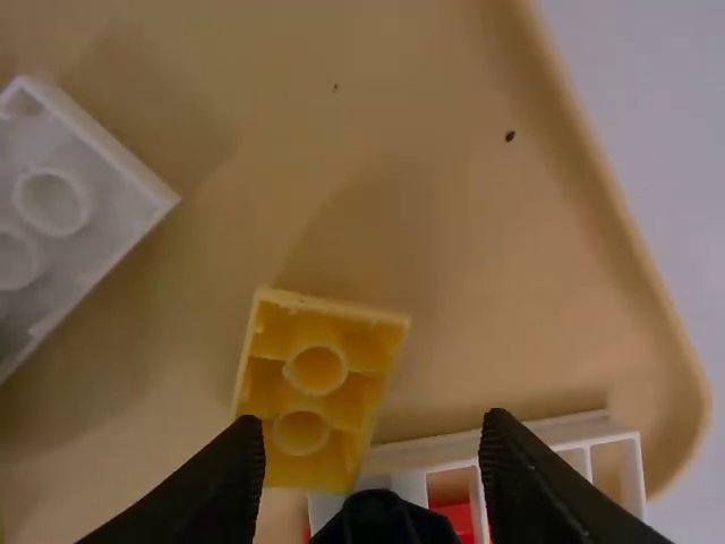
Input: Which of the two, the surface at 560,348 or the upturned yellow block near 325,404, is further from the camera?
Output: surface at 560,348
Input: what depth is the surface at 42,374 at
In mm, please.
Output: 108
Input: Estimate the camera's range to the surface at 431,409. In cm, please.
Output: 12.7
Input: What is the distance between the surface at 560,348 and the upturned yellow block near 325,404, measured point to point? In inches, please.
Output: 2.7
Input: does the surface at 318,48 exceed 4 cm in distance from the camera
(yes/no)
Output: Yes
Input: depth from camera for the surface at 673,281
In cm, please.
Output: 12.8
